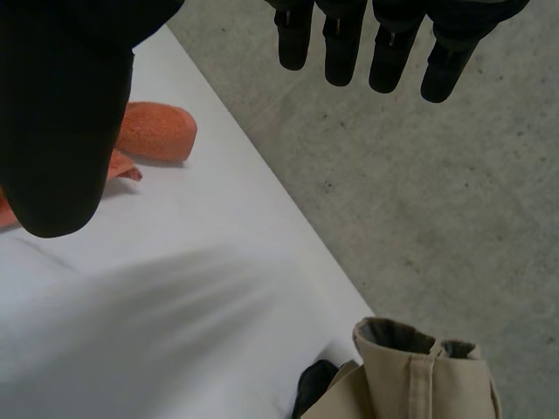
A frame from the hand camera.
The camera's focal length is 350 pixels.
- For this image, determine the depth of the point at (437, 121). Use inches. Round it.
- Estimated at 23 in.
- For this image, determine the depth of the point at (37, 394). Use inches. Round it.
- Estimated at 7 in.
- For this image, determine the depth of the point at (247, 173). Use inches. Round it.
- Estimated at 23 in.
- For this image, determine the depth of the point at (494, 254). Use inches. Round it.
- Estimated at 22 in.
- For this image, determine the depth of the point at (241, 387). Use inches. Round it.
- Estimated at 11 in.
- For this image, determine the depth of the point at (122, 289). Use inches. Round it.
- Estimated at 10 in.
